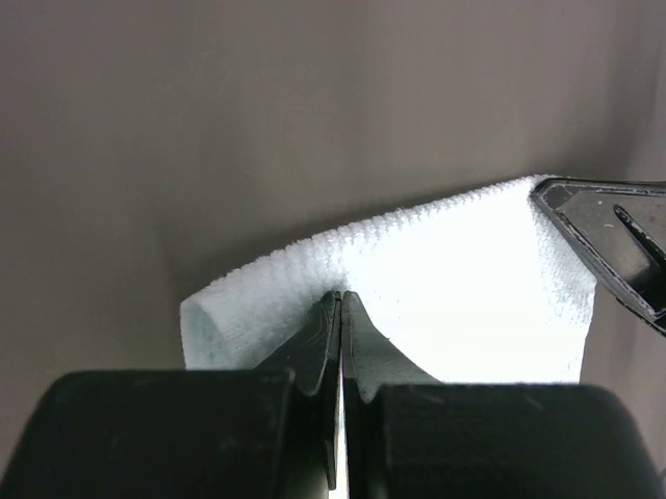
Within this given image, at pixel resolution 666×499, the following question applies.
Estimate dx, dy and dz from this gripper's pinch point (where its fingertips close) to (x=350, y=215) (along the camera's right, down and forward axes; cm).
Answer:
(0.3, -3.2, 0.3)

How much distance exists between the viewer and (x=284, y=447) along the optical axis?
3.6cm

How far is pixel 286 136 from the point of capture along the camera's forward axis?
0.133 metres

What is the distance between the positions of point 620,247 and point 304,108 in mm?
171

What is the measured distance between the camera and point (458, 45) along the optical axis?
16.5cm

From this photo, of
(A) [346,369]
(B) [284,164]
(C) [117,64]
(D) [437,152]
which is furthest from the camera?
(D) [437,152]

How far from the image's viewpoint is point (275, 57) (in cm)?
12.6

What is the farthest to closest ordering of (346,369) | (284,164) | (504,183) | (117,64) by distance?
1. (504,183)
2. (284,164)
3. (117,64)
4. (346,369)

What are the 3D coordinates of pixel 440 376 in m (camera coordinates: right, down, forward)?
(0.050, 0.061, 0.196)

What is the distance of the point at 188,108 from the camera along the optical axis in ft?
0.378

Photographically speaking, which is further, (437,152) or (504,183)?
(504,183)

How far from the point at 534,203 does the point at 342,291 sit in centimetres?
12.0

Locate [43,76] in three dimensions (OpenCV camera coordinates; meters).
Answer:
(-0.071, -0.042, 0.096)

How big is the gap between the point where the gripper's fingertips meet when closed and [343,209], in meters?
0.034

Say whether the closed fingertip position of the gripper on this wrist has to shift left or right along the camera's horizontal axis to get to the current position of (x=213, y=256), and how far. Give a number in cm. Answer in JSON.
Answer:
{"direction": "left", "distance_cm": 4.0}

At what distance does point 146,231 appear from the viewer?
115 millimetres

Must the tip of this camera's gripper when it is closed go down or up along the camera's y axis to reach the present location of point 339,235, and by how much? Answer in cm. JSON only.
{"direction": "up", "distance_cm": 2.4}

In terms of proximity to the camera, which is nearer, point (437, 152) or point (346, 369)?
point (346, 369)

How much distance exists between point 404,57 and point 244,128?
7.0 cm

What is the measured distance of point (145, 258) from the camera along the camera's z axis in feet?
0.383

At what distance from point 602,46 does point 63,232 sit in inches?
10.53

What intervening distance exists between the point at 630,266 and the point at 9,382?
252mm

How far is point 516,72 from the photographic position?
0.614ft

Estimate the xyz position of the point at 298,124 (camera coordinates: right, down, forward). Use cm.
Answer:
(-1.3, -4.2, 13.4)

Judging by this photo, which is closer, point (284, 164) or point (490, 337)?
point (284, 164)

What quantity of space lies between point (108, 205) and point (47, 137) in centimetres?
2.1

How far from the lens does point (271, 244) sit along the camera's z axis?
138mm
